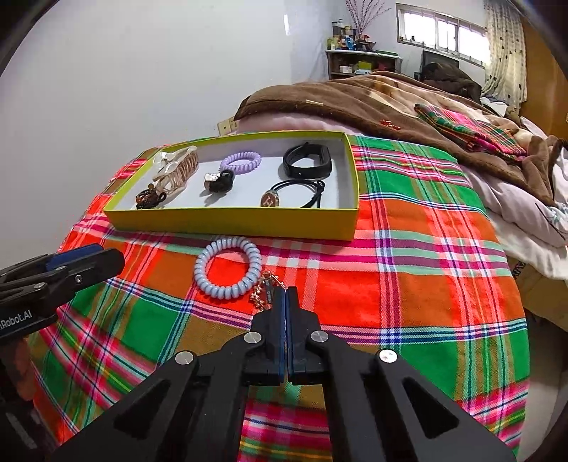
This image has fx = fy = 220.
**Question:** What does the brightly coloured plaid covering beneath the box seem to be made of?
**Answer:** Woven fabric

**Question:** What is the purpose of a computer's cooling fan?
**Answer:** A cooling fan moves air through the computer to carry heat away from its components.

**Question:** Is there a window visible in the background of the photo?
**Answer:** Yes, a window is visible in the upper right of the background.

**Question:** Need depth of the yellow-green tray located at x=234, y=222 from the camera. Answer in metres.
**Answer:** 0.173 metres

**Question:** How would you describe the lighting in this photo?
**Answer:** The scene is brightly and clearly lit, with daylight visible at the window.

